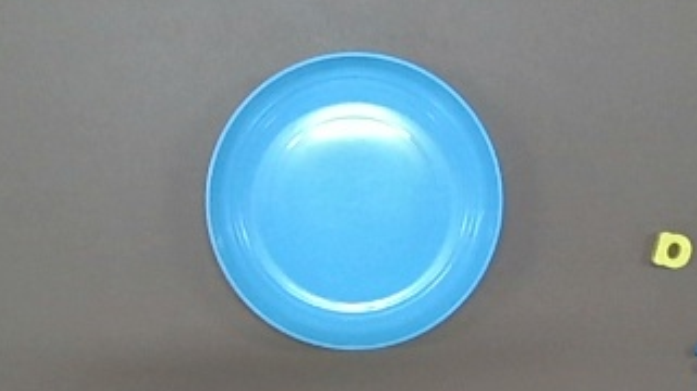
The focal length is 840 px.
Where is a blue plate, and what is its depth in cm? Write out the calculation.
Pixel: (357, 185)
Edges: (207, 200), (502, 200)
Apparent span = 502 - 207 = 295 px
True span ≈ 19.6 cm
Depth = focal length * true span / apparent span = 840 * 19.6 / 295 = 55.8 cm
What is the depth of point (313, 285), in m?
0.58
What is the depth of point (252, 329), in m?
0.59
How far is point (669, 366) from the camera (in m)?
0.61
